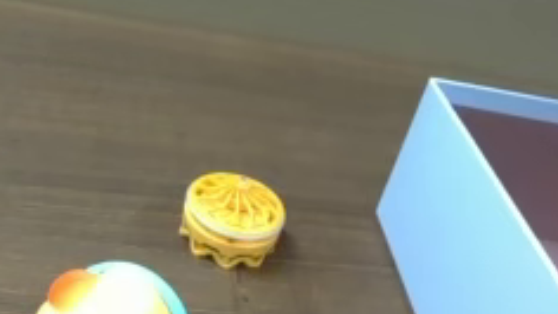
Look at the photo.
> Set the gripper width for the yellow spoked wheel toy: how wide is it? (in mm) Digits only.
50
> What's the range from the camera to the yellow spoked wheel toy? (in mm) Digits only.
384
